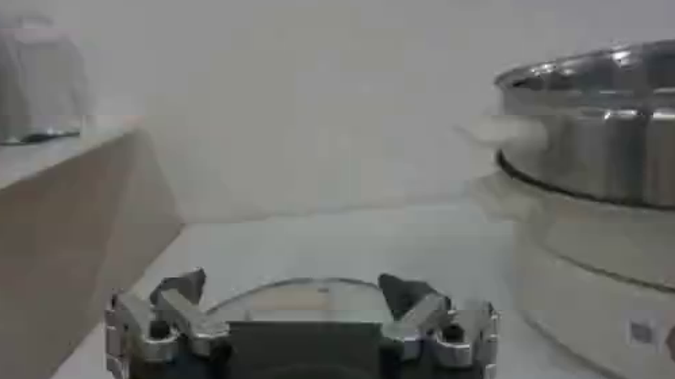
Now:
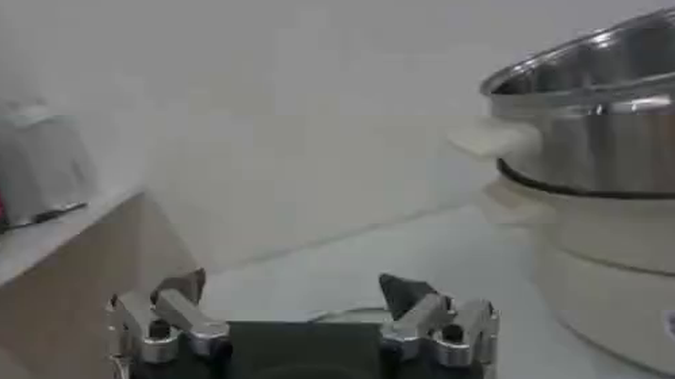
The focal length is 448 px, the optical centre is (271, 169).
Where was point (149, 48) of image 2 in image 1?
out of view
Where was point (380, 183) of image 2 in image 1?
[373, 162]
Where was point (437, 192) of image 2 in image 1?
[427, 181]
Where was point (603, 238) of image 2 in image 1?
[586, 242]
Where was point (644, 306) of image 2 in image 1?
[609, 310]
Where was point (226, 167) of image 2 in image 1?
[224, 120]
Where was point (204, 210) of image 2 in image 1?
[195, 159]
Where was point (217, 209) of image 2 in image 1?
[208, 160]
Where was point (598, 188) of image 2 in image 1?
[592, 192]
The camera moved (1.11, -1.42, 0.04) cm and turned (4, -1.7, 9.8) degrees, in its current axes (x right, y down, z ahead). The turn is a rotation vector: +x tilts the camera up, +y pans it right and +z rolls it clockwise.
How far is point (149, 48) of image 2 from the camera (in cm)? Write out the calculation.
Same point in image 1: out of view, so can't triangulate
Depth ≈ 75.2 cm
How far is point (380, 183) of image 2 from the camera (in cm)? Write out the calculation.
Same point in image 1: (373, 162)
Lens distortion: small
With the camera's turn undone = (373, 162) rotated by (-4, 1.7, -9.8) degrees = (387, 175)
Disparity in y = 175 - 183 = -8 px, too small to triangulate
Depth ≈ 74.7 cm
